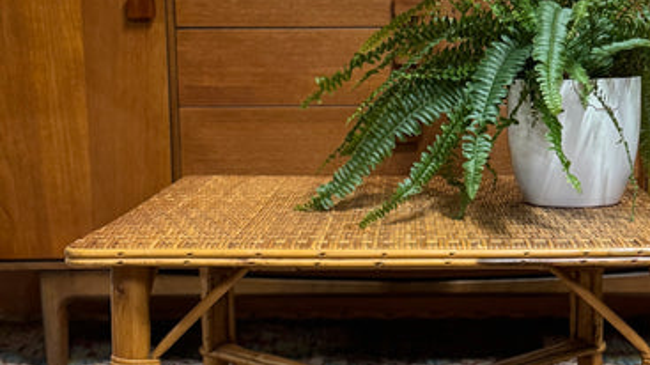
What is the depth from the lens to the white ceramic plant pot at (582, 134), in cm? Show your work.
Edge pixels: (508, 141), (639, 141)
Actual size across the view ≈ 17.7 cm
Apparent size = 639 − 508 = 131 px
Focal length ≈ 1010 px
Distance = focal length × actual size / apparent size = 1010 × 17.7 / 131 = 136.5 cm
